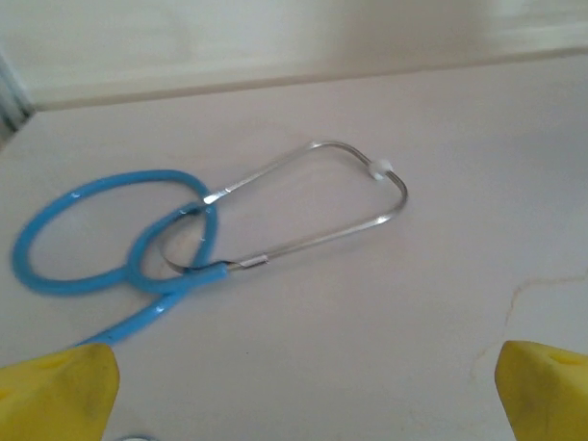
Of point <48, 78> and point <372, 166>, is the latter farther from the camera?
No.
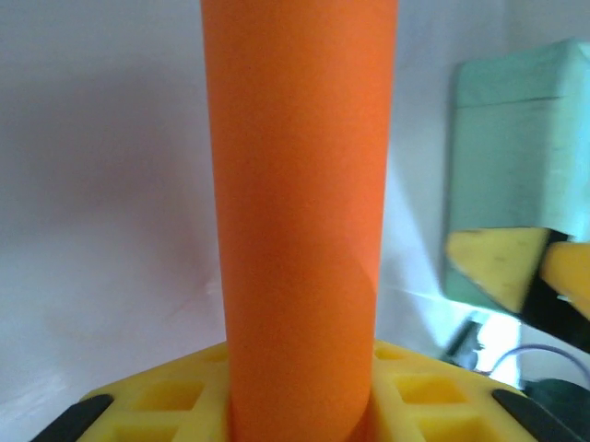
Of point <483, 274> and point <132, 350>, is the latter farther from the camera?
No.
